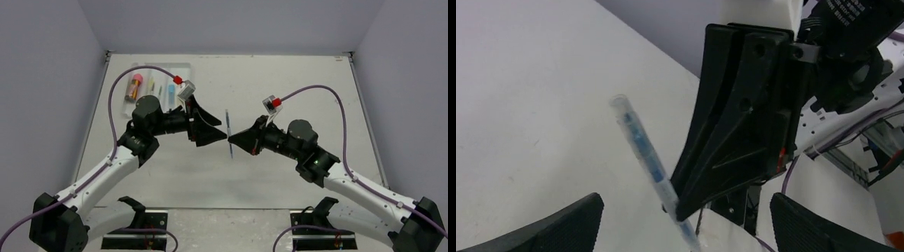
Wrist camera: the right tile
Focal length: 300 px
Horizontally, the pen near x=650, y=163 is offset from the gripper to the left.
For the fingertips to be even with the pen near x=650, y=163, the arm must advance 14 mm.
